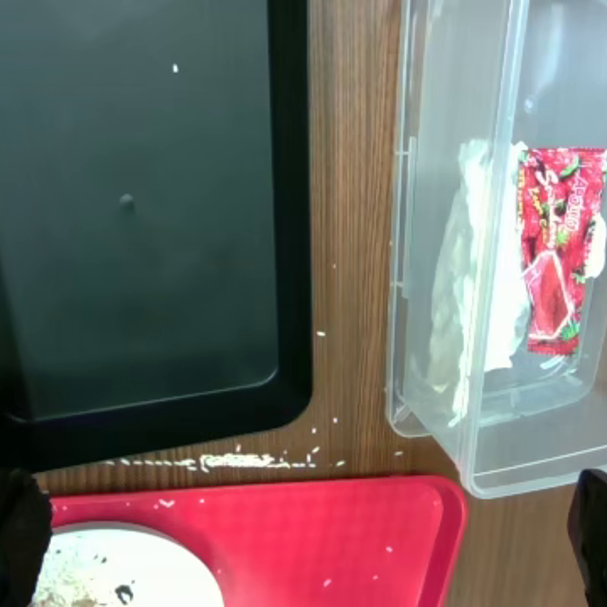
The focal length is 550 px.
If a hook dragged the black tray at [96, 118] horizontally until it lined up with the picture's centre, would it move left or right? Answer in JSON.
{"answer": "right"}
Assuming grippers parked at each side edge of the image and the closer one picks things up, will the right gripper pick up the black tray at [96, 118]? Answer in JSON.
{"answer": "no"}
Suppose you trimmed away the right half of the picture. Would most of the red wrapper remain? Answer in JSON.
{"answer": "no"}
